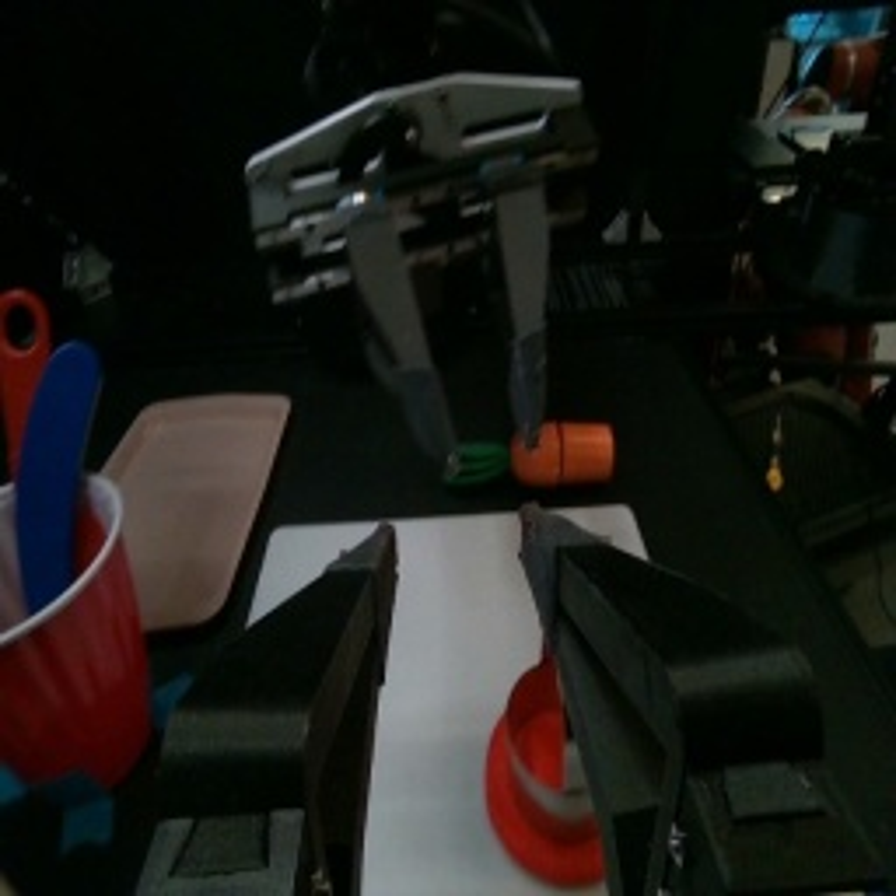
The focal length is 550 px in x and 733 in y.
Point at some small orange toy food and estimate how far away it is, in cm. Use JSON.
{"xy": [572, 449], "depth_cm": 39.9}
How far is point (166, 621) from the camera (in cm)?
34.5
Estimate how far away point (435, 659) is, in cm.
31.8
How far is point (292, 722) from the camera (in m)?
0.07
